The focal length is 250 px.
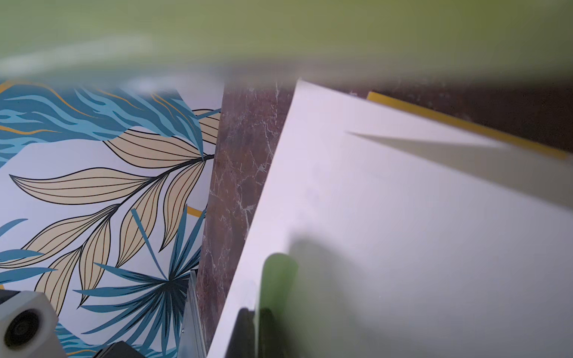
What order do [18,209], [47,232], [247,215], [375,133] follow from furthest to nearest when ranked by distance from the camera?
[47,232], [18,209], [247,215], [375,133]

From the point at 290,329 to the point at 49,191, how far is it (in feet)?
1.781

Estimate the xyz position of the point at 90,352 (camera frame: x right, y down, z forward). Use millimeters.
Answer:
(-464, 383, 540)

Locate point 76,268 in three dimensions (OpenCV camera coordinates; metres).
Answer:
(-0.436, 0.175, 0.470)

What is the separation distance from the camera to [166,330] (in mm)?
622

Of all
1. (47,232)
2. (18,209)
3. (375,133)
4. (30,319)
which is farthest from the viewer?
(47,232)

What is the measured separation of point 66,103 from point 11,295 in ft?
1.196

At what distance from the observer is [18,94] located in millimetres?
348

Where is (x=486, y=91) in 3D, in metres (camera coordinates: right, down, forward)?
(0.073, -0.030, 0.104)

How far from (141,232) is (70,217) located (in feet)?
0.437

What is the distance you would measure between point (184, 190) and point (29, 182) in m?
0.270

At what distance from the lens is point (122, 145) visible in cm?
44.2

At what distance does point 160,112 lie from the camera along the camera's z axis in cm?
45.7

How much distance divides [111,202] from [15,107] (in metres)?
0.207

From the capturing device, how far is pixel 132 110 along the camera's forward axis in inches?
17.08

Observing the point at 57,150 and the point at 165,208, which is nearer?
the point at 57,150

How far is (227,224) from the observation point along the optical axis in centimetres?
36.9

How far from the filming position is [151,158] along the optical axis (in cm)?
47.4

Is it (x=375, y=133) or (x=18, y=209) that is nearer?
(x=375, y=133)

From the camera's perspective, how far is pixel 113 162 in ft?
1.454

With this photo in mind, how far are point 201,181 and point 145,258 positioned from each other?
0.681 feet

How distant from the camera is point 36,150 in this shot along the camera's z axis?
0.380m
